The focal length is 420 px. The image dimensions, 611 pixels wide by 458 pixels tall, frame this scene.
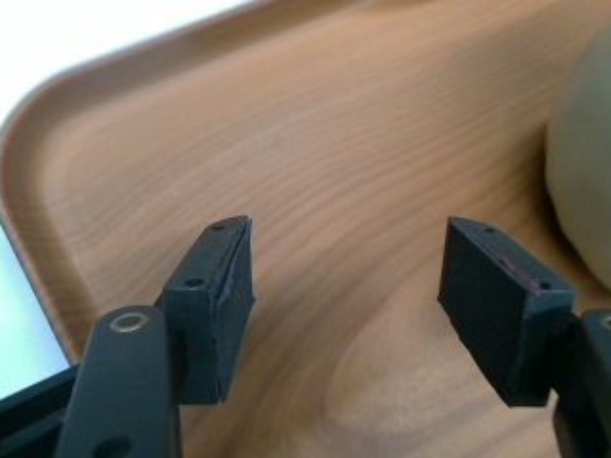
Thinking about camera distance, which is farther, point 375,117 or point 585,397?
point 375,117

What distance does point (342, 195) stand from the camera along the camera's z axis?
136 mm

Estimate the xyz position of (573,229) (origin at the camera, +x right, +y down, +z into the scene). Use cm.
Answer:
(8.0, 0.0, 12.3)

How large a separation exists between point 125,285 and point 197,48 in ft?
0.26

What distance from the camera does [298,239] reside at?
0.13 metres

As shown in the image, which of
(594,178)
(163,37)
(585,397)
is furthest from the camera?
(163,37)

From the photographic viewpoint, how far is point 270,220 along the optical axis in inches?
5.12

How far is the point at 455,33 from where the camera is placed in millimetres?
161

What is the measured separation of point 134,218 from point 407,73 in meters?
0.11

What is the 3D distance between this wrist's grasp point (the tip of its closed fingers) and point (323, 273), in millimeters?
17

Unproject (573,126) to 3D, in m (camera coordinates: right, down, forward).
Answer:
(0.073, -0.028, 0.112)

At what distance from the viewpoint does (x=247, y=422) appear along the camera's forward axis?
11.4cm

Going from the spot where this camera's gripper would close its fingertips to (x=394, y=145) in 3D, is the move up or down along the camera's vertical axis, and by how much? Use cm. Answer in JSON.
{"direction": "up", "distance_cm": 3.6}

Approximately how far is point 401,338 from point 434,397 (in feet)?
0.06

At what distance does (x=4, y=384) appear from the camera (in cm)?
11.0

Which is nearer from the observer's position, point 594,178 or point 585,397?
point 585,397

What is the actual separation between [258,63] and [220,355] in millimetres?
106

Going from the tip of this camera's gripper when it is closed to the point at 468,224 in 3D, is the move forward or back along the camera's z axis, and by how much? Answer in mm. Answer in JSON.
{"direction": "back", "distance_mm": 18}

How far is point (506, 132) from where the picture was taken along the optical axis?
153 mm

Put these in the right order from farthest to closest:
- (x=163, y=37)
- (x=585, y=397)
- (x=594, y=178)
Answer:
(x=163, y=37) → (x=594, y=178) → (x=585, y=397)

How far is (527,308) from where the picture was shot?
70mm

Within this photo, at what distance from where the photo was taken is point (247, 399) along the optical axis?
0.379 feet

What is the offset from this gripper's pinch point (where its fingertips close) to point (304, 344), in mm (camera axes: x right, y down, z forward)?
(-10, 26, 8)

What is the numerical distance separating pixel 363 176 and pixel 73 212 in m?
0.09

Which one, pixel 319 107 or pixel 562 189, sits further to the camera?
pixel 319 107

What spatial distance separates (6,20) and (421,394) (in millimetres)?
179

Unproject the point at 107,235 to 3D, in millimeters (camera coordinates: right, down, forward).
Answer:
(-58, 2, 121)
